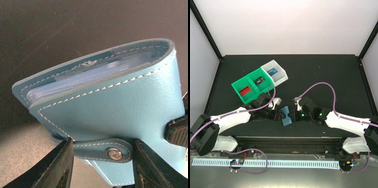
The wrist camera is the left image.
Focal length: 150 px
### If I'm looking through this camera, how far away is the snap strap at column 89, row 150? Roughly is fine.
about 4 inches

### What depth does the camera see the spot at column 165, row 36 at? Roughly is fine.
about 11 inches

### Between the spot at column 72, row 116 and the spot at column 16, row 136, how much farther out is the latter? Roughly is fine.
about 2 inches

